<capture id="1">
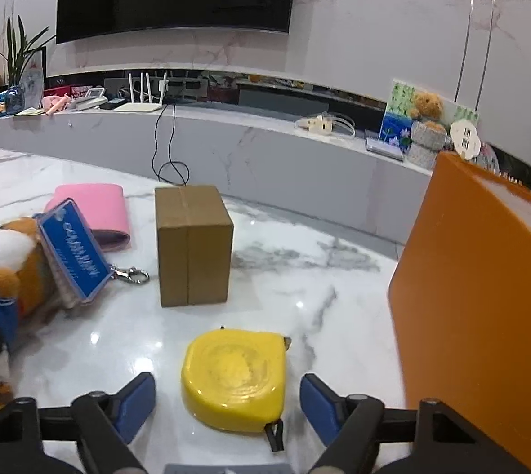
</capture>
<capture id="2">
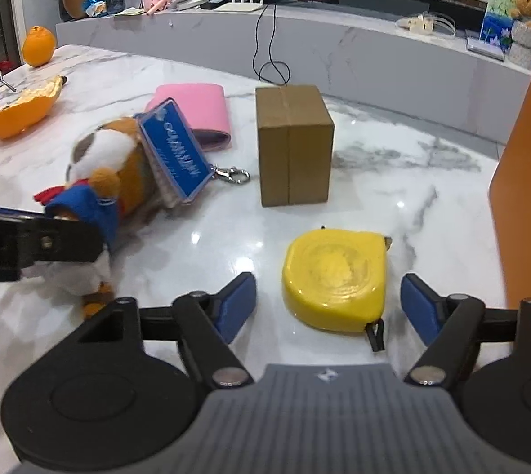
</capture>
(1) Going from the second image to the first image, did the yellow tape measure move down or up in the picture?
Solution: down
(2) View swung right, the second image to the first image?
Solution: yes
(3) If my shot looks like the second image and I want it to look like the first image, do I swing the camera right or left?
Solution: right
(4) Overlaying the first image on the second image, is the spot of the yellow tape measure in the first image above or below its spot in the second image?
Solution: below
